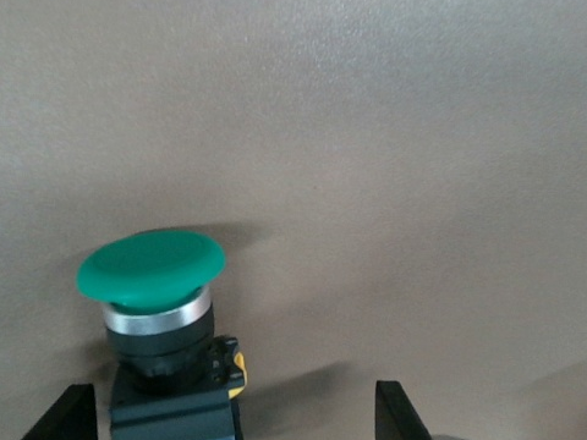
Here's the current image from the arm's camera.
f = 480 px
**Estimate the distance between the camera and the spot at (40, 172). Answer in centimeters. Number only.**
13.2

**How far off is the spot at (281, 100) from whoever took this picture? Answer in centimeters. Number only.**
14.3

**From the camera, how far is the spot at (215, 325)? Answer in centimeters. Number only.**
15.4

